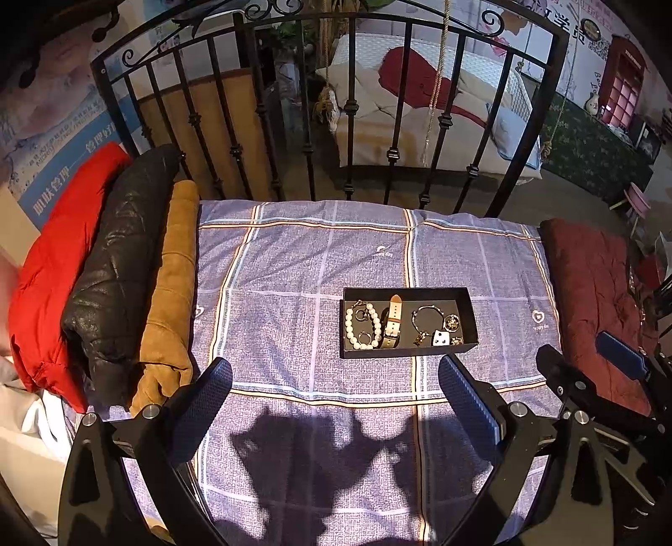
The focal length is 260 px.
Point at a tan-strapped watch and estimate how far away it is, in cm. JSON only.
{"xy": [393, 325], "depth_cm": 32.7}
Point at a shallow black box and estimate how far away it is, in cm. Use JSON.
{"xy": [451, 300], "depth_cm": 40.7}
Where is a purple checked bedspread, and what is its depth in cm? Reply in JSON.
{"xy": [320, 448], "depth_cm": 28.3}
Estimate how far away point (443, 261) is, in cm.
44.7
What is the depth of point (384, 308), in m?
0.401
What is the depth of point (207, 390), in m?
0.088
